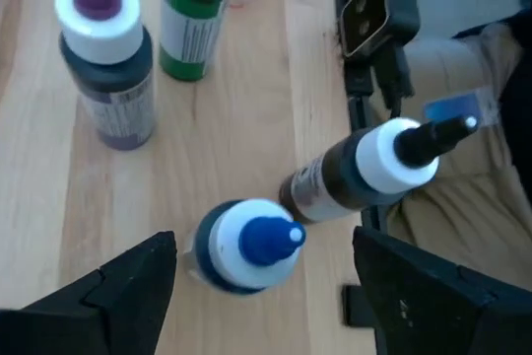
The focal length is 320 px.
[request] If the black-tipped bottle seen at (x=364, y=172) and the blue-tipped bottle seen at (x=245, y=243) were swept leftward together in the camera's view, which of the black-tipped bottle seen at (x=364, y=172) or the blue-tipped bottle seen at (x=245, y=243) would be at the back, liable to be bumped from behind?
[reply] the black-tipped bottle
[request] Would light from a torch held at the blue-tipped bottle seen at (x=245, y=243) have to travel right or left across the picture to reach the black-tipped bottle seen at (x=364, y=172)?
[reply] right
